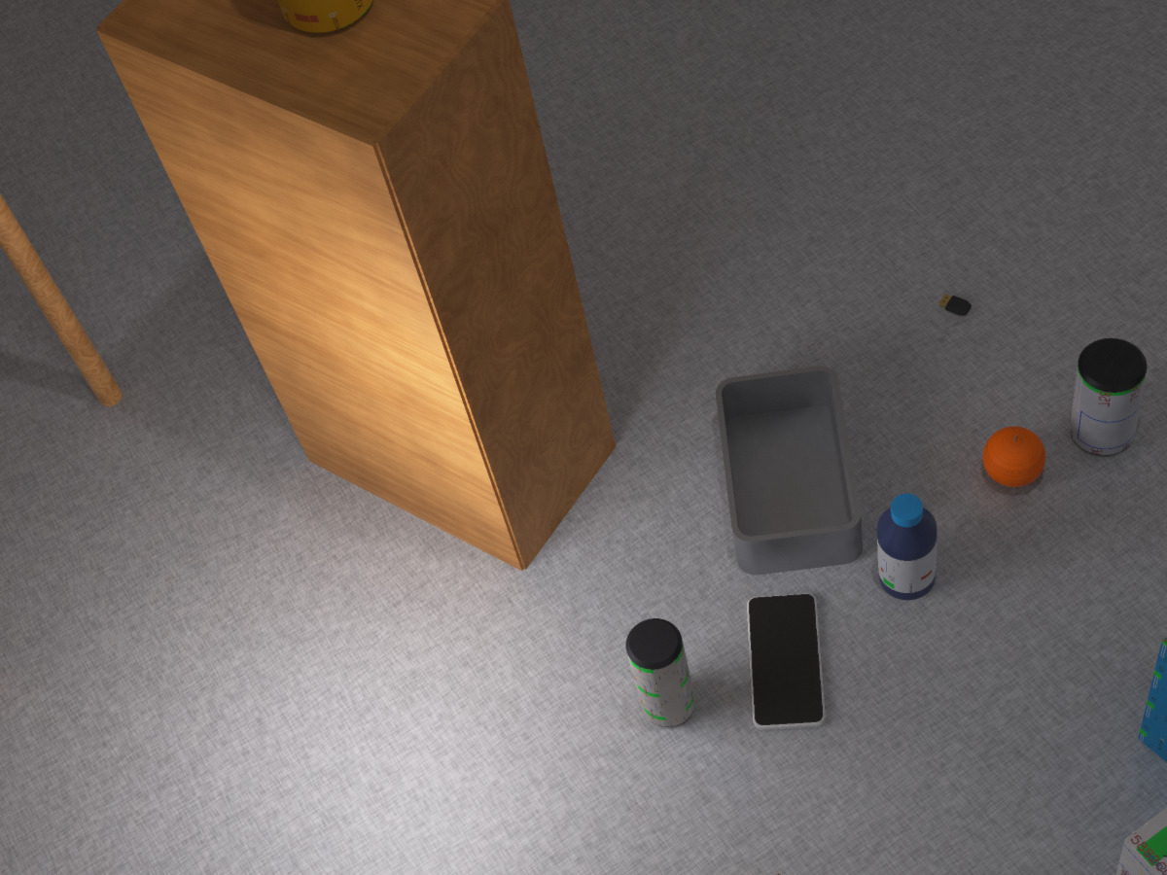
Checking: how far is the bin located at (x=789, y=471) from my camera right now?
Options: 3.95 m | 1.94 m
1.94 m
Checking: how far is the can located at (x=660, y=672) from my camera right now?
Options: 1.70 m | 0.57 m | 0.33 m | 0.98 m
1.70 m
Checking: how far is the point at (x=247, y=767) from my camera right now?
Options: 1.07 m | 1.85 m
1.85 m
Checking: how far is the point at (x=523, y=553) from my camera right now?
Options: 1.91 m | 2.93 m
1.91 m
Checking: how far is the point at (x=515, y=10) from my camera right now?
Options: 1.57 m | 2.40 m
2.40 m
Checking: how far is the phone located at (x=785, y=662) from my camera right now?
Options: 0.48 m | 1.81 m | 0.74 m | 1.16 m
1.81 m
Can you tell me whether the point at (x=328, y=124) or the point at (x=807, y=857) is closer to the camera?
Options: the point at (x=328, y=124) | the point at (x=807, y=857)
the point at (x=328, y=124)
How far away from the viewer does the point at (x=96, y=592) sit?
Options: 4.19 m | 0.94 m | 1.99 m | 0.45 m
1.99 m
